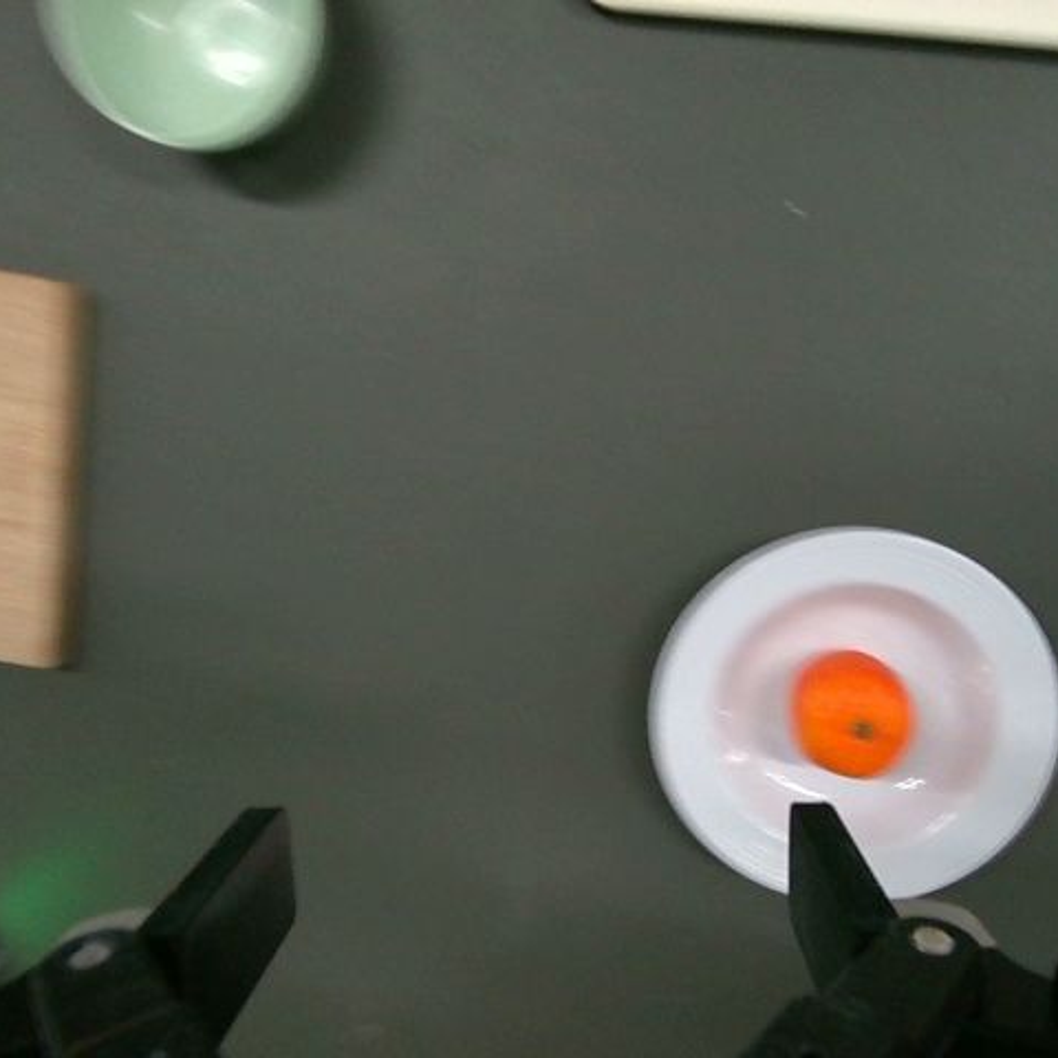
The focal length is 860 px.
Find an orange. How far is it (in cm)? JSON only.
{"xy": [851, 715], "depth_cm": 47.0}
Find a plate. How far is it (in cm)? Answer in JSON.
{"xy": [895, 596], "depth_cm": 47.8}
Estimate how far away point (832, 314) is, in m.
0.470
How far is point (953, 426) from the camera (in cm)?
47.4
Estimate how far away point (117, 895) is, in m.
0.570
